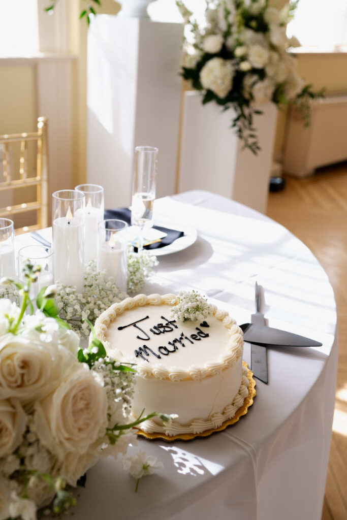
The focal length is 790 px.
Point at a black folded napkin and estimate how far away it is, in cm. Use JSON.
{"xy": [127, 219], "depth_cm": 183.7}
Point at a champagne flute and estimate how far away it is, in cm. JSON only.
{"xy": [144, 190], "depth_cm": 169.5}
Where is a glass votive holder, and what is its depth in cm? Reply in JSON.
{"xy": [68, 237], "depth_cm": 141.7}
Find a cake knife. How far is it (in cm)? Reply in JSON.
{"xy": [258, 348], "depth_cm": 137.9}
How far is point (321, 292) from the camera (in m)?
1.599
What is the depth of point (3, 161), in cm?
218.3
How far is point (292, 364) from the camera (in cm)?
134.7
